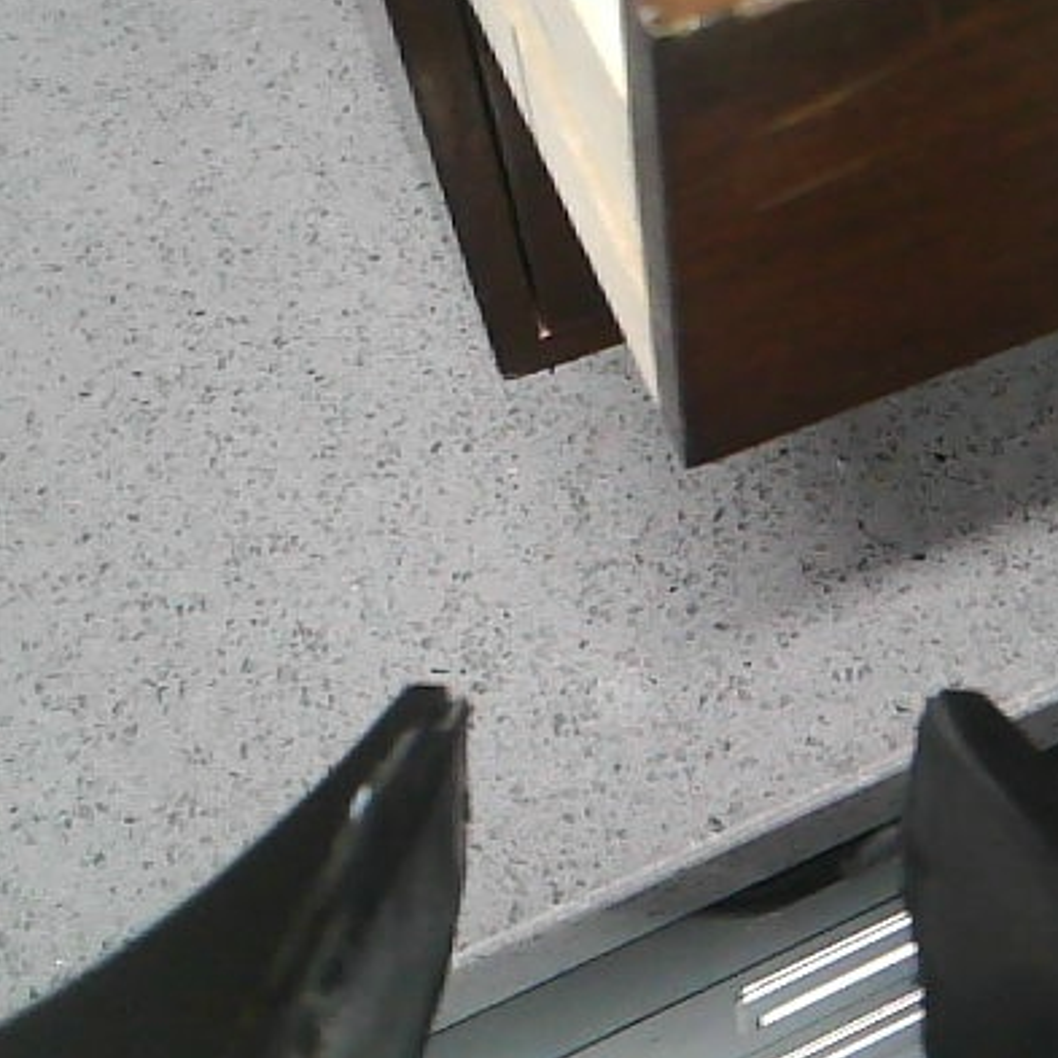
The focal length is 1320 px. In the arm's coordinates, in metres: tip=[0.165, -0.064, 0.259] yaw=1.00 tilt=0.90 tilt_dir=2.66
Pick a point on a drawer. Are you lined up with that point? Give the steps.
Drawer: at (833, 65)
Spot straight below the gripper: (736, 1009)
Gap right in the picture ≈ 0.014 m
Gap up in the picture ≈ 0.056 m
Picture right, in the arm's axes = (cos(yaw), sin(yaw)) = (cos(1.00), sin(1.00)) = (0.540, 0.841)
Picture up, in the arm's axes = (-sin(yaw), cos(yaw)) = (-0.841, 0.540)
Move = gap right × picture right + gap up × picture up = 0.014 × (0.540, 0.841) + 0.056 × (-0.841, 0.540) = (-0.040, 0.042) m
Goal = tip + move = (0.165, -0.064) + (-0.040, 0.042) = (0.125, -0.022) m
Distance to move = √((-0.040)² + 0.042²) = 0.058 m
Lined up (within 0.02 m)? 0.058 ≥ 0.02, so no
